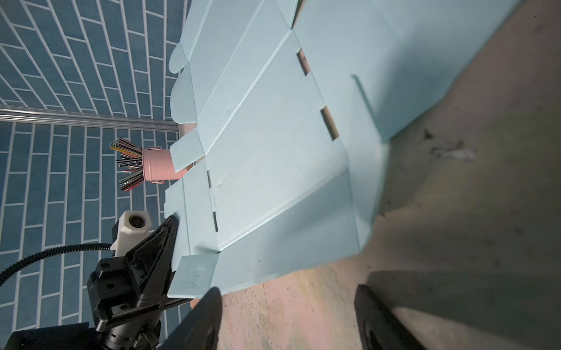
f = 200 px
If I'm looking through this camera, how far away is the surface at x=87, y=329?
~0.228 m.
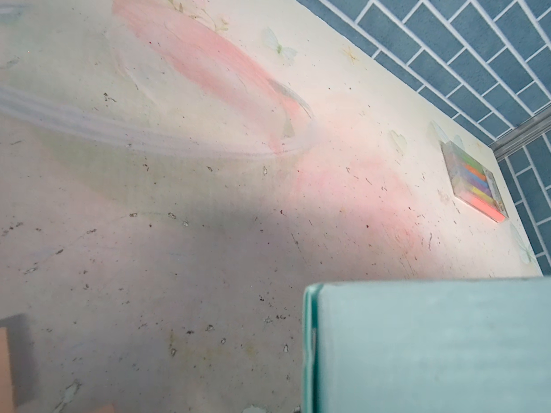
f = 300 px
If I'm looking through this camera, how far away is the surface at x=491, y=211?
~0.477 m.
